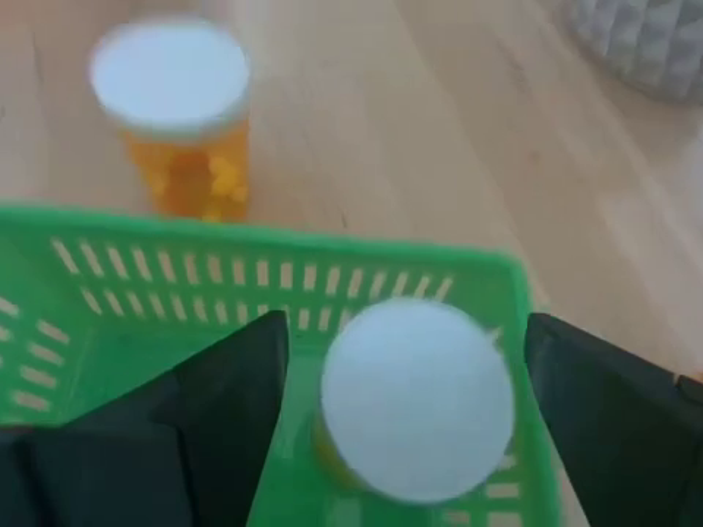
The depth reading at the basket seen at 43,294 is 14.1 cm.
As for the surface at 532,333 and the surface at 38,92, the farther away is the surface at 38,92.
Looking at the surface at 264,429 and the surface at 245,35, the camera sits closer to the surface at 264,429.
